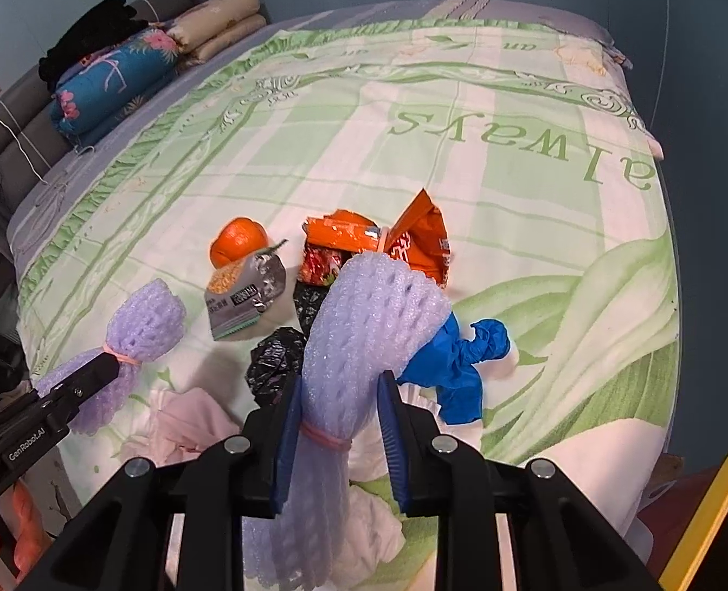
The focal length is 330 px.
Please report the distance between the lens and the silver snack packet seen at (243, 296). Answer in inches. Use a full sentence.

Along the camera's viewing axis, the silver snack packet seen at (243, 296) is 9.2 inches out.

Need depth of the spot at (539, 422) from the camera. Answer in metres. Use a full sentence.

Seen from the camera, the spot at (539, 422) lies at a depth of 0.174 metres.

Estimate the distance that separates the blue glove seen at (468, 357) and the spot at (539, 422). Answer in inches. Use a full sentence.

The direct distance between the blue glove seen at (468, 357) and the spot at (539, 422) works out to 2.6 inches.

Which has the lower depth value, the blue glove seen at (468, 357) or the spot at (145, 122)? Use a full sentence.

From the camera's viewpoint, the closer of the blue glove seen at (468, 357) and the spot at (145, 122) is the blue glove seen at (468, 357).

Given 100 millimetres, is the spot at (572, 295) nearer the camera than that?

no

